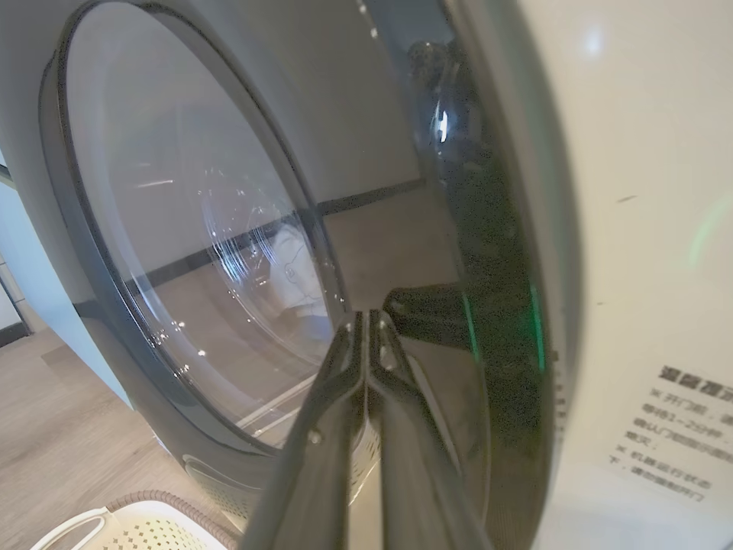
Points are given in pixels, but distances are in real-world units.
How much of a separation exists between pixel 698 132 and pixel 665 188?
0.041ft

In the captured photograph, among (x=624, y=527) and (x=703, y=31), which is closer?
(x=703, y=31)

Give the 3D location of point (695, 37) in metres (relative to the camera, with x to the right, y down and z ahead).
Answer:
(0.064, -0.046, 0.068)

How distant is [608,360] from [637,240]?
0.124 feet

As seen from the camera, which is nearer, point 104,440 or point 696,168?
point 696,168

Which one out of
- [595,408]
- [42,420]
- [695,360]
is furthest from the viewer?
[42,420]

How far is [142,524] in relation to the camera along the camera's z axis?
1.491 ft

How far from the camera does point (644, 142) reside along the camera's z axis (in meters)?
0.08

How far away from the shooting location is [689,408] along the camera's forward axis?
98mm

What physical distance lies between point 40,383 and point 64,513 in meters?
0.36

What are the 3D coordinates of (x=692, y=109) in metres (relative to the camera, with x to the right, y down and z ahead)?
(0.067, -0.034, 0.073)

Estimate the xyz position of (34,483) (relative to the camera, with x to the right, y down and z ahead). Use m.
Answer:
(-0.573, 0.360, 0.618)

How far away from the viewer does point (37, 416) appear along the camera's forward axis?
0.74 m

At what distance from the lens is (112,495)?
2.001ft

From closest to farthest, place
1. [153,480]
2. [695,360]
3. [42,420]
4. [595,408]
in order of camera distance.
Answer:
[695,360] → [595,408] → [153,480] → [42,420]

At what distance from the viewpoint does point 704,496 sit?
105 mm

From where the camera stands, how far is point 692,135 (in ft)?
0.24

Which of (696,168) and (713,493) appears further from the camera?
(713,493)

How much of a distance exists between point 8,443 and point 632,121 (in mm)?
1019

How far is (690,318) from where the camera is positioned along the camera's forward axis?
88 mm

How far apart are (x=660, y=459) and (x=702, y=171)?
86 mm

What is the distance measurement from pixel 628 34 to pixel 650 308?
0.06 m

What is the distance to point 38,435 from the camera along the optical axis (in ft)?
2.29
